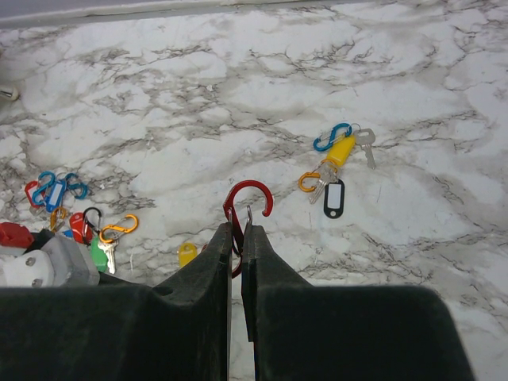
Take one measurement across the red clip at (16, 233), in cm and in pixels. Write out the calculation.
Real size ≈ 1.5 cm
Edge pixels: (15, 247), (17, 224)
Size in the image = √((17 - 15)² + (247 - 224)²) = 23 px
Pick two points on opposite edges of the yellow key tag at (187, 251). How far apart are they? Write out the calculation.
Real size ≈ 2.5 cm
Edge pixels: (178, 258), (195, 246)
Size in the image = √((195 - 178)² + (258 - 246)²) = 21 px
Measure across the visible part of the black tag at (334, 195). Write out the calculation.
Real size ≈ 4.1 cm
Edge pixels: (334, 183), (334, 218)
Size in the image = 218 - 183 = 35 px
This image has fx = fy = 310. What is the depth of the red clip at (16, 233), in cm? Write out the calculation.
Depth = focal length × real size / size in the image = 310 × 1.5 / 23 = 20.2 cm
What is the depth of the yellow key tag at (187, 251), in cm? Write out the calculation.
Depth = focal length × real size / size in the image = 310 × 2.5 / 21 = 36.9 cm
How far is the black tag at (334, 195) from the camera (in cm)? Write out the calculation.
Depth = focal length × real size / size in the image = 310 × 4.1 / 35 = 36.3 cm
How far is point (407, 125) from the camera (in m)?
0.376
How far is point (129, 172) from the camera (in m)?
0.430
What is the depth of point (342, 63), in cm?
42.3
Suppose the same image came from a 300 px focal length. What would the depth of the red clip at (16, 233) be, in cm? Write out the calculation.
Depth = focal length × real size / size in the image = 300 × 1.5 / 23 = 19.6 cm
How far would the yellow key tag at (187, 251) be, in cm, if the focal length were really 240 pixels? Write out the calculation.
Depth = focal length × real size / size in the image = 240 × 2.5 / 21 = 28.6 cm
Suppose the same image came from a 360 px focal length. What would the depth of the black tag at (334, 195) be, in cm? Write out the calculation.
Depth = focal length × real size / size in the image = 360 × 4.1 / 35 = 42.2 cm
